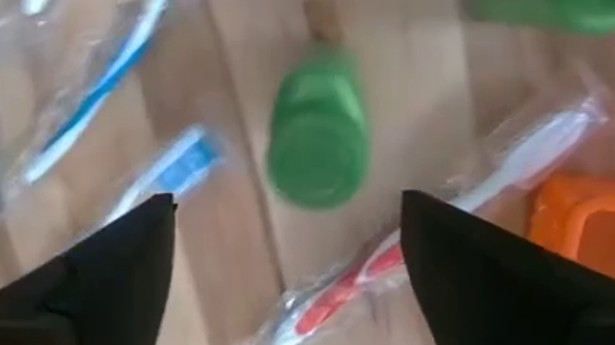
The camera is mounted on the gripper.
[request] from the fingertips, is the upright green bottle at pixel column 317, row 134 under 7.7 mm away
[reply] nope
